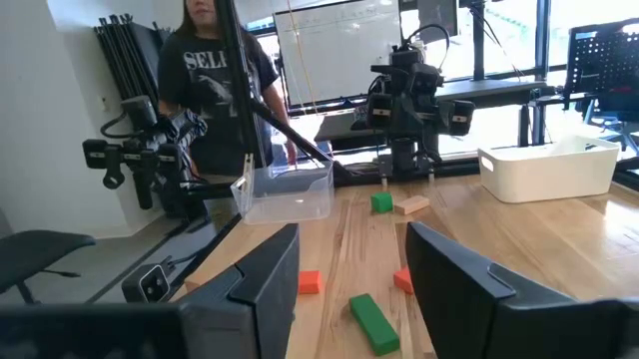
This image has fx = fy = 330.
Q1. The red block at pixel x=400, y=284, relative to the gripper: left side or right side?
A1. Right

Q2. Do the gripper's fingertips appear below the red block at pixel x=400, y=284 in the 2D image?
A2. No

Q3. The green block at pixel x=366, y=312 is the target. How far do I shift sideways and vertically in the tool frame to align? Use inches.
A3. Right 1.3 in and down 7.9 in

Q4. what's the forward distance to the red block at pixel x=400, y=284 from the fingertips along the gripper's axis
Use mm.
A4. 232 mm

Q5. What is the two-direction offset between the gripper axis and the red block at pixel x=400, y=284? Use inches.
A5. Right 3.1 in and down 8.0 in

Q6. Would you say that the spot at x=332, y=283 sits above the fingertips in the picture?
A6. No

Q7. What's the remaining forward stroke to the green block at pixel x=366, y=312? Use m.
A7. 0.180 m

